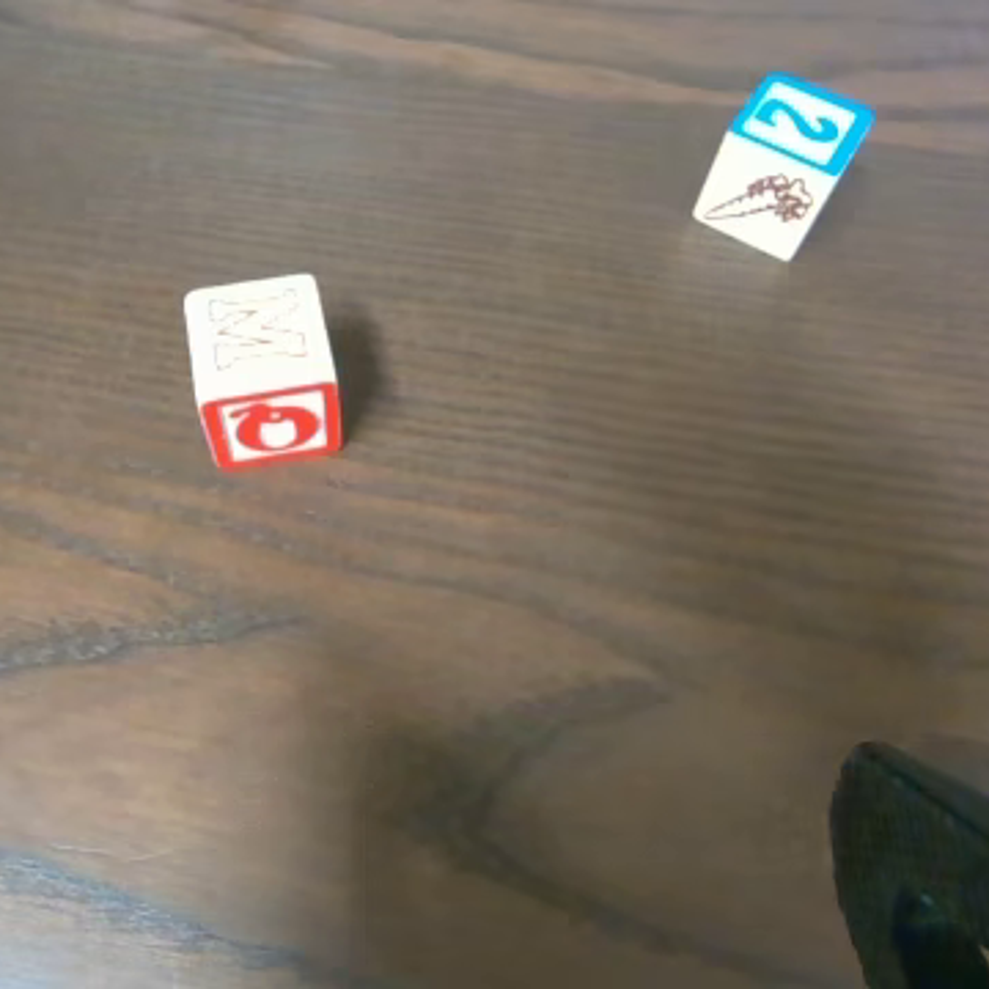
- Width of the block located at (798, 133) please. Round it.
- 3 centimeters
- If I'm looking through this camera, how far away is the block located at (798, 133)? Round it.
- 22 centimeters
